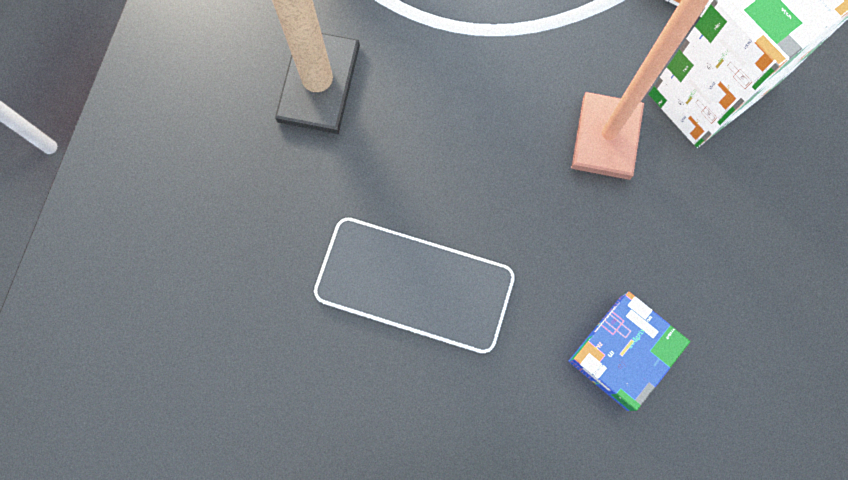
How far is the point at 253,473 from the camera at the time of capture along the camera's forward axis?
2.063ft

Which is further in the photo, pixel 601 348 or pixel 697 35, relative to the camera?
pixel 601 348

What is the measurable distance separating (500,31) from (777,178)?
0.307m

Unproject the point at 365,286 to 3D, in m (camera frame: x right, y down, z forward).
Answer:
(-0.049, 0.039, 0.654)

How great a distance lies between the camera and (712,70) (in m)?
0.596

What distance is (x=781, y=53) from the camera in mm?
531

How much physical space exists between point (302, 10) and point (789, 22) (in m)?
0.337

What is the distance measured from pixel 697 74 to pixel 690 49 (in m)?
0.024

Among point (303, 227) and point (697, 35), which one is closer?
point (697, 35)

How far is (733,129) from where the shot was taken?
0.694m

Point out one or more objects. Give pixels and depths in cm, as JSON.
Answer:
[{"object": "box", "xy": [629, 352], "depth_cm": 62.1}]

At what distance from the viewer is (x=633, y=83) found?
1.885 ft

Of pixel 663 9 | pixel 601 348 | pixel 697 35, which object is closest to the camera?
pixel 697 35

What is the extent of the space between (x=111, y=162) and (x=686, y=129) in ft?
1.657

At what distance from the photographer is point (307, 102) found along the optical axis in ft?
2.243

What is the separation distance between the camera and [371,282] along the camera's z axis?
0.655 metres

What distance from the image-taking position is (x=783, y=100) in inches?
27.54

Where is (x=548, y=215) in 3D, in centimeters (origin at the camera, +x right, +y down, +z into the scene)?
(10.8, -2.1, 67.6)
